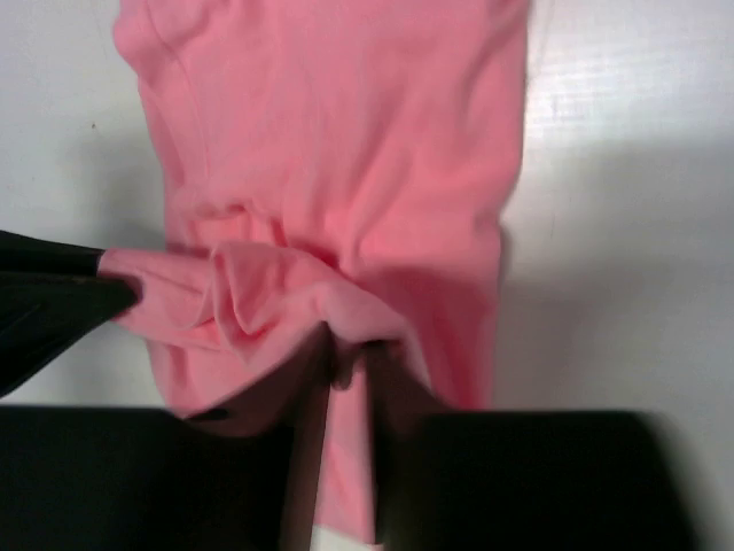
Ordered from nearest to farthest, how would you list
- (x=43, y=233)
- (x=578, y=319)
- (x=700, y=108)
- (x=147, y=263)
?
(x=700, y=108) → (x=578, y=319) → (x=147, y=263) → (x=43, y=233)

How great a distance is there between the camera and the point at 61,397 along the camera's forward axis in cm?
39.3

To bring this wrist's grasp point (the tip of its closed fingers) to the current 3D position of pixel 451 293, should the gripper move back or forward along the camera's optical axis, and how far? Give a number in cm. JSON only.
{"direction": "forward", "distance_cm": 3.7}

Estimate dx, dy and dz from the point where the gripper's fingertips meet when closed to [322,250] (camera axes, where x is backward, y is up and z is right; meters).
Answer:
(-0.060, 0.031, -0.014)

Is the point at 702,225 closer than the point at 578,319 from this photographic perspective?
Yes

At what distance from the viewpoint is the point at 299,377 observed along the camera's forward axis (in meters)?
0.096

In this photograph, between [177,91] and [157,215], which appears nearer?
[177,91]

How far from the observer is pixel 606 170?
163mm

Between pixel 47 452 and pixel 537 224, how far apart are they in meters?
0.176

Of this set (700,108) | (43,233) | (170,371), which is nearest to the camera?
(700,108)

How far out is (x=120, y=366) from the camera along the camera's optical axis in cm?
33.8

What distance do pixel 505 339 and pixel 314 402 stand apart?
120mm

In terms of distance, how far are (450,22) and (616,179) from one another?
0.083m

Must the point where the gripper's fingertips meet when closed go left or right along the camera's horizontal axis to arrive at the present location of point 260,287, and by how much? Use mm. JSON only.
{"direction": "left", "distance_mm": 41}

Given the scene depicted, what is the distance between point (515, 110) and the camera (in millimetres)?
167

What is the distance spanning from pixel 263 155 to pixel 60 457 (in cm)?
19.1

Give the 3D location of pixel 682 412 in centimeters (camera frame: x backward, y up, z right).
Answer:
(-17.1, -5.0, 12.1)

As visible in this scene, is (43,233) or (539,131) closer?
(539,131)

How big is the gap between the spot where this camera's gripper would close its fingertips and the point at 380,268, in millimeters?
53

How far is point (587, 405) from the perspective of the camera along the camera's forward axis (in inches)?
7.33

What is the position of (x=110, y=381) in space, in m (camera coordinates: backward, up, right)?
(-0.350, -0.078, -0.202)

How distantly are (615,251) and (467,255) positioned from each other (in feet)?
0.179

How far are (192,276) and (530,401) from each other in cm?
17.1

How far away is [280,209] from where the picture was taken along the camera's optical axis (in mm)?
211

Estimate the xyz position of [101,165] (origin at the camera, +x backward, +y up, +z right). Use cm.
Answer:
(-29.1, 7.6, -17.4)

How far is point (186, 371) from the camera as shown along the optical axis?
0.265 m

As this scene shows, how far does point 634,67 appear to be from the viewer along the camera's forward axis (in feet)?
0.496
